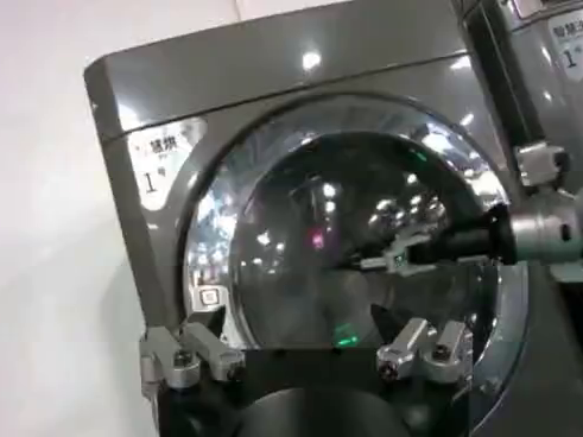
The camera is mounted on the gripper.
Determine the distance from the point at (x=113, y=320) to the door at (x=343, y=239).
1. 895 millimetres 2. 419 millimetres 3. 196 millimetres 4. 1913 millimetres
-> 1. 895 millimetres
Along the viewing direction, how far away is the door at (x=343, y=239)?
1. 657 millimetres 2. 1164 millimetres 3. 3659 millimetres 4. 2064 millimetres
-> 1. 657 millimetres
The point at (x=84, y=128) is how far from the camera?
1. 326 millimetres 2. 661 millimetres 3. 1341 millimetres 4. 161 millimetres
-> 3. 1341 millimetres
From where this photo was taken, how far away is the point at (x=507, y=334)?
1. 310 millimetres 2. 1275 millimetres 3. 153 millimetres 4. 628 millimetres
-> 4. 628 millimetres
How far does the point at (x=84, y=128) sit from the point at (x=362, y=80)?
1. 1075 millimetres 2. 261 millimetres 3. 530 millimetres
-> 1. 1075 millimetres
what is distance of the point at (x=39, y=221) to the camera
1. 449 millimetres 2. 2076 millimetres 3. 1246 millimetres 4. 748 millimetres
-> 3. 1246 millimetres
